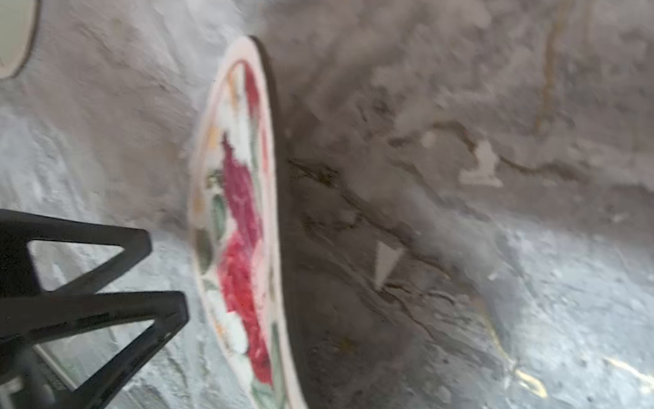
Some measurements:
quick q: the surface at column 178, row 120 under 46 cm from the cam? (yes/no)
yes
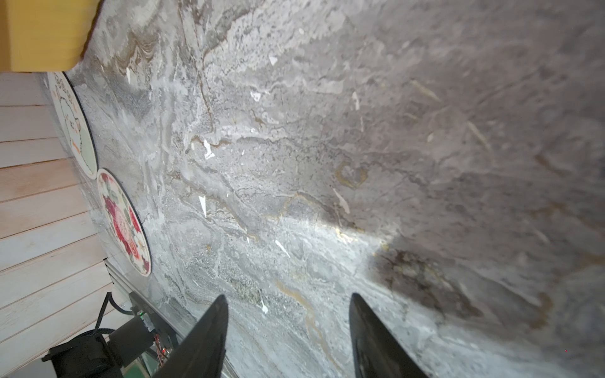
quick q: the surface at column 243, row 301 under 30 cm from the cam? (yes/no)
yes
